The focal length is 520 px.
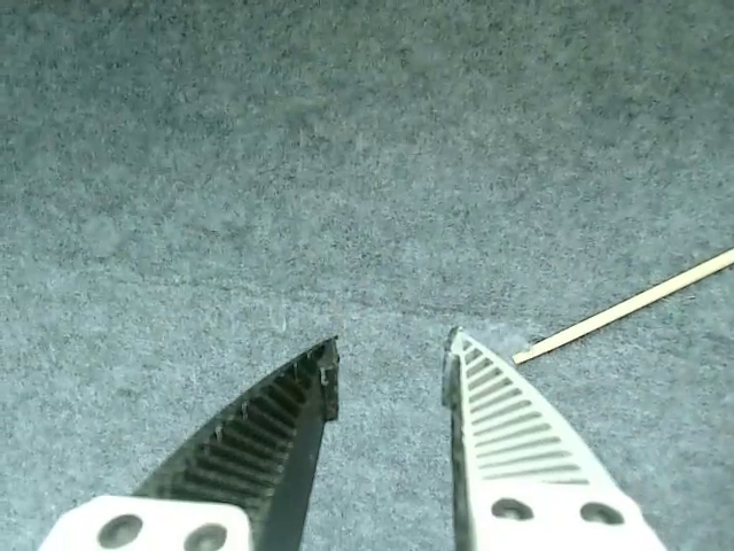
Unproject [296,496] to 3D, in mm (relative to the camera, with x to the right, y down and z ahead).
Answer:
(-14, 42, 100)

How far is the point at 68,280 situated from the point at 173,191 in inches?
3.25

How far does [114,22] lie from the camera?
28.4cm

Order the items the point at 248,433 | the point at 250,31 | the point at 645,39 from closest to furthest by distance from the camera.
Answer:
1. the point at 248,433
2. the point at 645,39
3. the point at 250,31

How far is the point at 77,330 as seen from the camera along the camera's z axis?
0.294 meters

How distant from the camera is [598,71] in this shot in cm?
23.6

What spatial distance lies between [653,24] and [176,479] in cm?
26.0

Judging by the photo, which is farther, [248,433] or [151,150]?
[151,150]

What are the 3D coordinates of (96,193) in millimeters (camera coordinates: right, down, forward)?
(-150, -46, 289)

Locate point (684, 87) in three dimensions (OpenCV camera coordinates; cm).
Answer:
(14.0, -8.3, 22.9)

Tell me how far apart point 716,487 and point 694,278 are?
94 mm

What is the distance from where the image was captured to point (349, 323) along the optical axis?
262 millimetres

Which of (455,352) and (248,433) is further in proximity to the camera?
(455,352)

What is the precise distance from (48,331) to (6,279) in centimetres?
4.1

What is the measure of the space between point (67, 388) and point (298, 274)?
0.504 ft

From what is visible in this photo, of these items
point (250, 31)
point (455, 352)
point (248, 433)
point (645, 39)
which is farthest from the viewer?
point (250, 31)

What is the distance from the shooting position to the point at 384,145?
0.842ft

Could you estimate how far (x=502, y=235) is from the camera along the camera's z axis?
0.809 ft

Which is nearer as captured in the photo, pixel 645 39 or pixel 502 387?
pixel 502 387

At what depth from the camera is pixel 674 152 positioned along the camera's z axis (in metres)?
0.231

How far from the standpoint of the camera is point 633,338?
0.772 feet

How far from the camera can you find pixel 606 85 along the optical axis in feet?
0.773

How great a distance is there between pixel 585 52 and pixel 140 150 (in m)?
0.230
